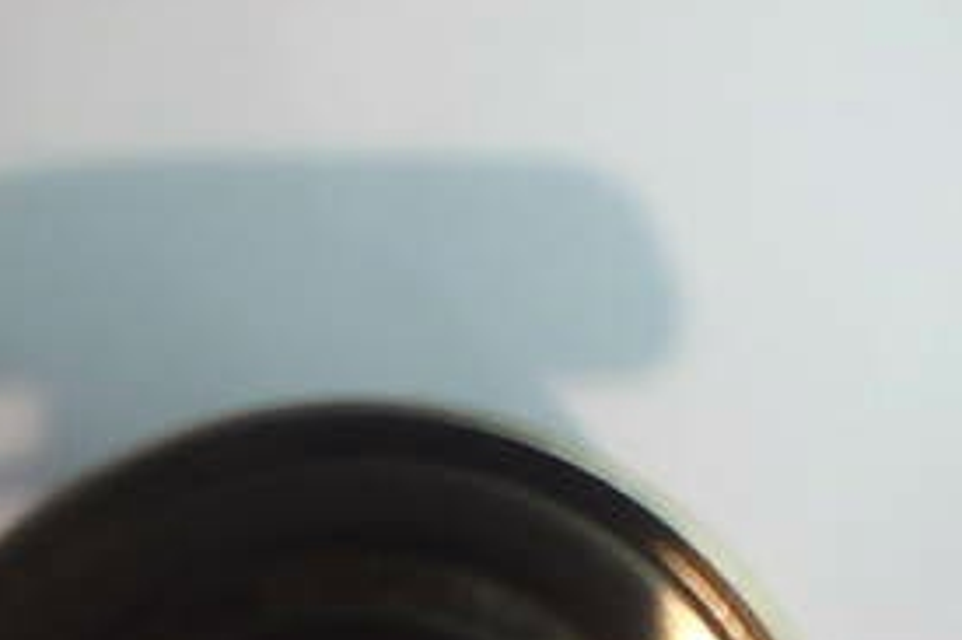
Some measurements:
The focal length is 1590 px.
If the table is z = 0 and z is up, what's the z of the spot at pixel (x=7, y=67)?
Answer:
0.0cm
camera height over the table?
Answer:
18.1cm
